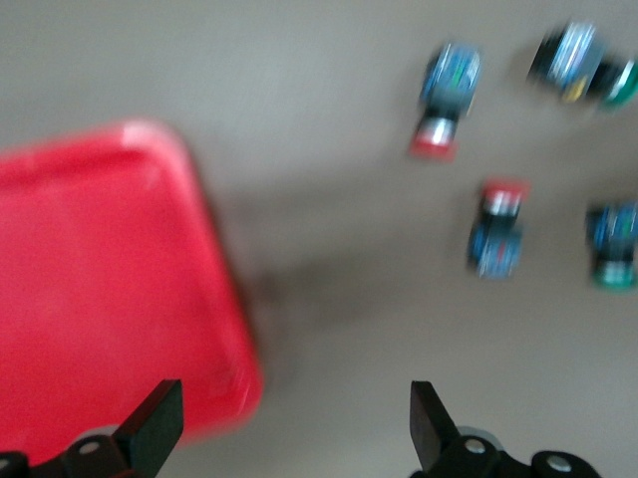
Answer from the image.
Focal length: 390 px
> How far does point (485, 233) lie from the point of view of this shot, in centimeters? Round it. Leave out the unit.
33
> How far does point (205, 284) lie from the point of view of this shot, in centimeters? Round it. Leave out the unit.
33
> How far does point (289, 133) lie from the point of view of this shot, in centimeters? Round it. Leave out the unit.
31
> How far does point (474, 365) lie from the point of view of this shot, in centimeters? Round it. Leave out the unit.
39
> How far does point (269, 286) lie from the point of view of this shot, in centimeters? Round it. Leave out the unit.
34
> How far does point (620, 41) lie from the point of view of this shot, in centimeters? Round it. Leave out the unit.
33
